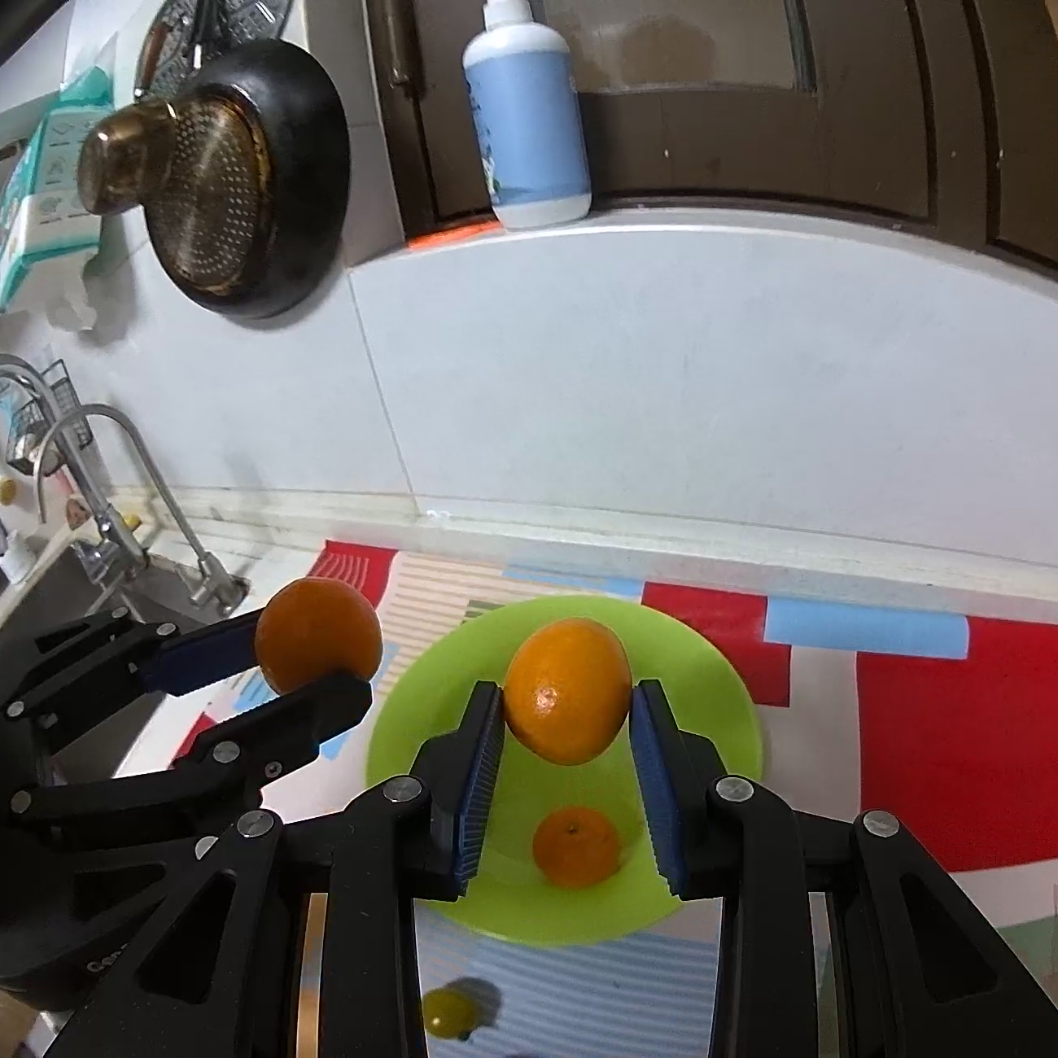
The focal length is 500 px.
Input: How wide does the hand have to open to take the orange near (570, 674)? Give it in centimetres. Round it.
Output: 3 cm
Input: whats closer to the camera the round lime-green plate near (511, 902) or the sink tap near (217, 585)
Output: the round lime-green plate
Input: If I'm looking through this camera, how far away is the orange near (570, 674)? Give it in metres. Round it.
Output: 0.11 m
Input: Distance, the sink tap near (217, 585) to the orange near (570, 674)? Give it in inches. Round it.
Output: 18 in
